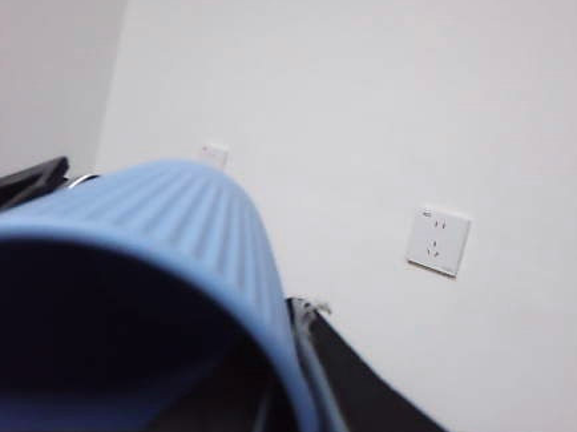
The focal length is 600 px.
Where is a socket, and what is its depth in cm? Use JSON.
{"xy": [438, 238], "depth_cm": 90.1}
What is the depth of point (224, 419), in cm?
8.4
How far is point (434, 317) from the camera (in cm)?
90.3
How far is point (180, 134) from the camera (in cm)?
115.8
